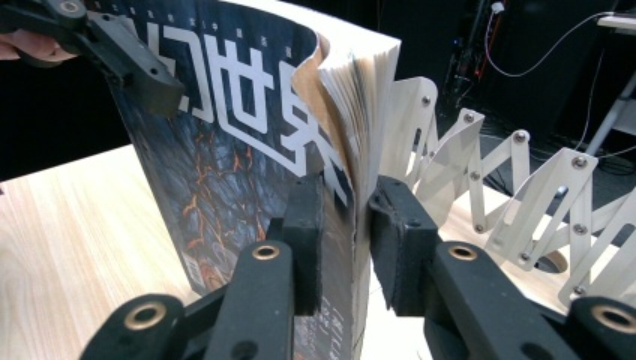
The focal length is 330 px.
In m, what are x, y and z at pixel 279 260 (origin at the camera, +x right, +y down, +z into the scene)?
(-0.007, 0.016, 0.064)

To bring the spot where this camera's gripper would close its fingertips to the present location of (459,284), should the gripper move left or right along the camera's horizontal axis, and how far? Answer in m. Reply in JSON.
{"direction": "right", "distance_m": 0.016}

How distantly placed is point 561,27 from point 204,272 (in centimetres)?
186.2

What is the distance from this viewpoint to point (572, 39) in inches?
56.23

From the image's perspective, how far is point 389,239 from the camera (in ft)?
0.256

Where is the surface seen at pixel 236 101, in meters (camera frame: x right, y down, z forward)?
(-0.029, -0.029, 0.117)

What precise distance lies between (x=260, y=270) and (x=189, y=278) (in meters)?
0.266

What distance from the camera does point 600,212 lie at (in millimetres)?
258

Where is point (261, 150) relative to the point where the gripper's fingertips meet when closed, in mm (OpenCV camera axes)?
(-29, -19, 9)

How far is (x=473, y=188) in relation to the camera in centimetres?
33.4

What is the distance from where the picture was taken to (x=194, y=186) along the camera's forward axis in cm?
19.1

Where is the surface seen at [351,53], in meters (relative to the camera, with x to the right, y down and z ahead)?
(0.008, -0.029, 0.073)

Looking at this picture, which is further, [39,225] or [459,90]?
[459,90]

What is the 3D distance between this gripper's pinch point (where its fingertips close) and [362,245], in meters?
0.020

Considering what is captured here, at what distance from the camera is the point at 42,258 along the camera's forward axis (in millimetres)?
338

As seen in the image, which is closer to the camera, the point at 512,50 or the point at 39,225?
the point at 39,225

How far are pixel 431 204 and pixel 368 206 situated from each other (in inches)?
9.95

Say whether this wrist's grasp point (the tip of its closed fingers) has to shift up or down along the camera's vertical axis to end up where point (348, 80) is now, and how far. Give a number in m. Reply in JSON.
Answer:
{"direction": "up", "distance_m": 0.030}

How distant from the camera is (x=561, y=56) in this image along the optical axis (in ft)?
4.840

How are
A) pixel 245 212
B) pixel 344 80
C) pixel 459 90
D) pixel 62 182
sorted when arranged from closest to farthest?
1. pixel 344 80
2. pixel 245 212
3. pixel 62 182
4. pixel 459 90

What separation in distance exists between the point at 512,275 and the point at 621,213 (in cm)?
12.6

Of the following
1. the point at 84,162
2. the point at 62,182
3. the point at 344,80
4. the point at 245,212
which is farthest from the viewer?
the point at 84,162

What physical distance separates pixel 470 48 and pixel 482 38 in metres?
0.078

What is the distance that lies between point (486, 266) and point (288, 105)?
2.61 inches

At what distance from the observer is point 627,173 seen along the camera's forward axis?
5.940 feet

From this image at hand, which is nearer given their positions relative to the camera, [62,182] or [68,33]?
[68,33]

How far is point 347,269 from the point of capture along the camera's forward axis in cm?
10.0
